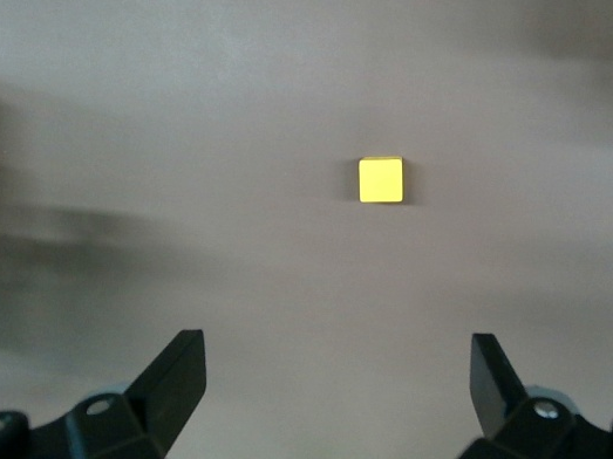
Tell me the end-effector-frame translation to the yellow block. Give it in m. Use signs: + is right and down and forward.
[+0.025, -0.025, +0.372]

